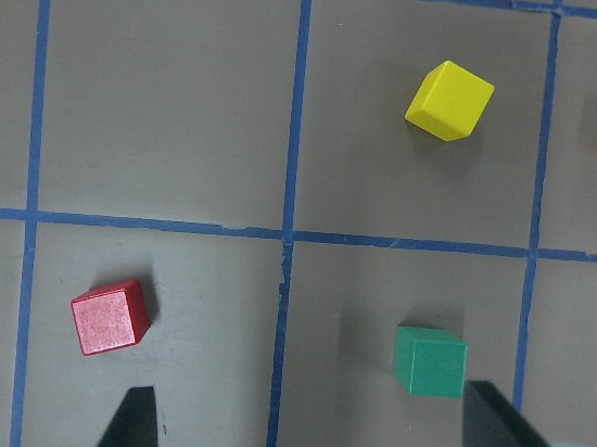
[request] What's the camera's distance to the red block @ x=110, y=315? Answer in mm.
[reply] 427
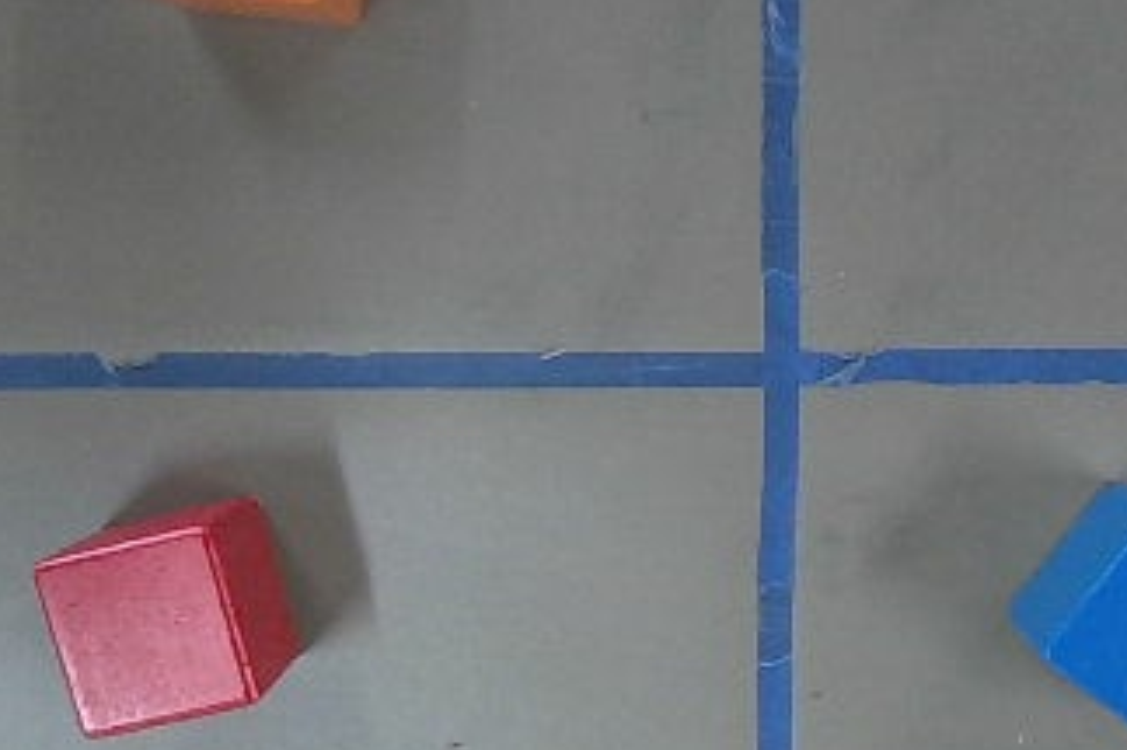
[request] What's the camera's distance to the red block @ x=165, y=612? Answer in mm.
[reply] 419
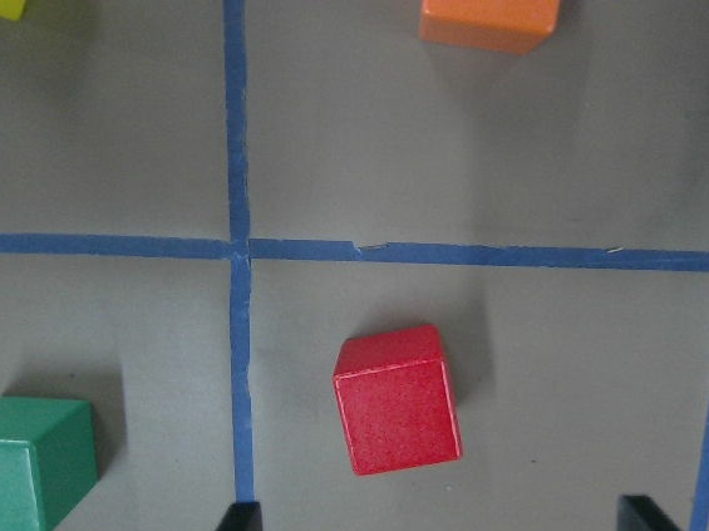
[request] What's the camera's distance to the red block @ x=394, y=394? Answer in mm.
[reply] 248
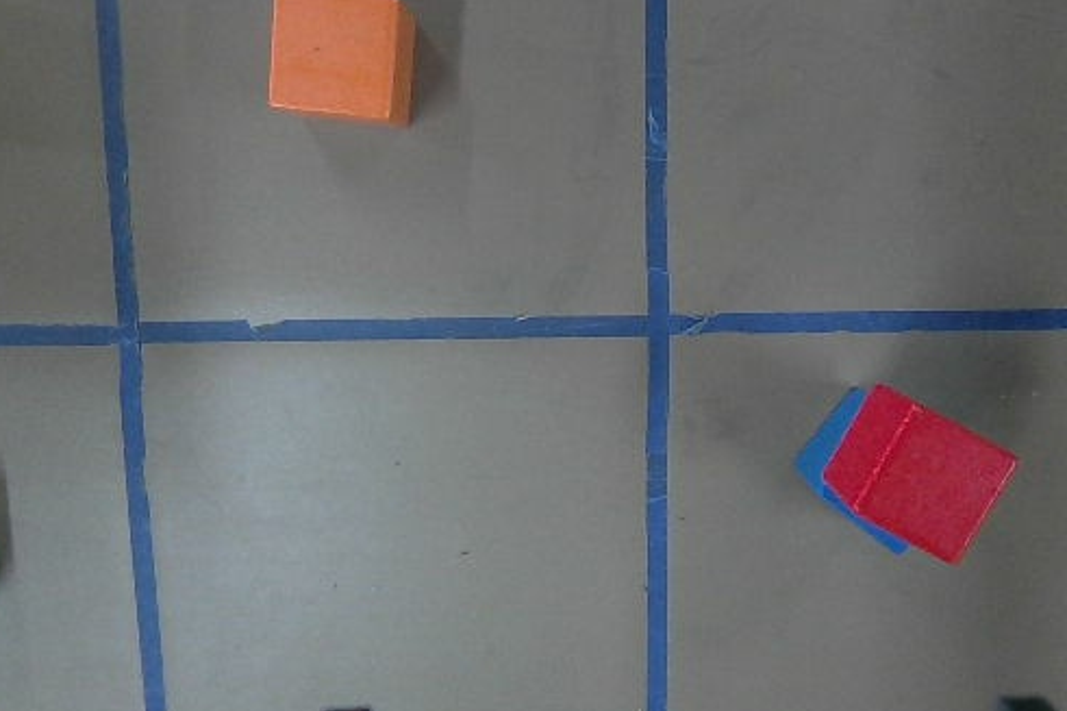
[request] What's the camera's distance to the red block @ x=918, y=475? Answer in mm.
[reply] 396
